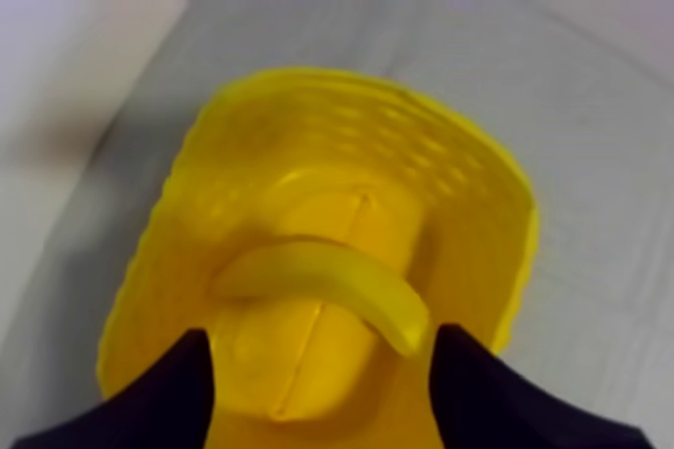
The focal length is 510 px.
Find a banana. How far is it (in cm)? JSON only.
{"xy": [327, 282], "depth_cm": 31.1}
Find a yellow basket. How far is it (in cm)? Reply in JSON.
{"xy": [508, 210], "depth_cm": 26.1}
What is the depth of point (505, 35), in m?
0.375
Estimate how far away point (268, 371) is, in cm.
33.8
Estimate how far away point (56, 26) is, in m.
0.290
